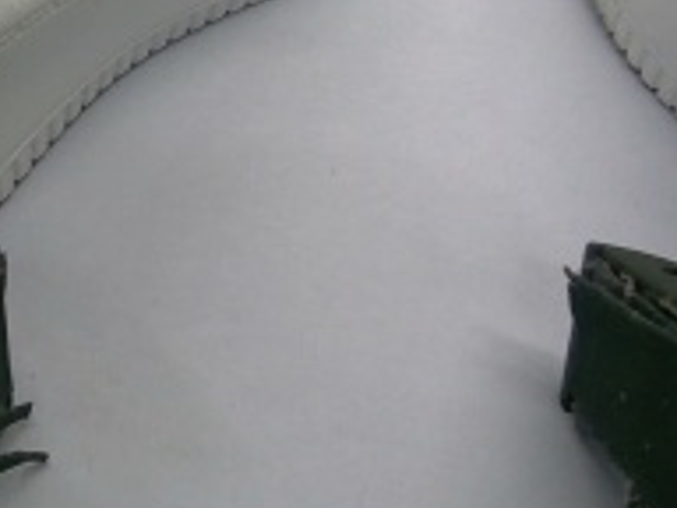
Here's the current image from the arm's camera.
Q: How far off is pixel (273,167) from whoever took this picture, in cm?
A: approximately 13.2cm
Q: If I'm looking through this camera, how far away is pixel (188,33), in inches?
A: approximately 5.9in
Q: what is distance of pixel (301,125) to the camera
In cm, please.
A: approximately 13.9cm
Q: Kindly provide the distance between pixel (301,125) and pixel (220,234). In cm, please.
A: approximately 2.9cm
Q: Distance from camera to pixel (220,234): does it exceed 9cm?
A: yes
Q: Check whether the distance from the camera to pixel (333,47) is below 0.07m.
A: no
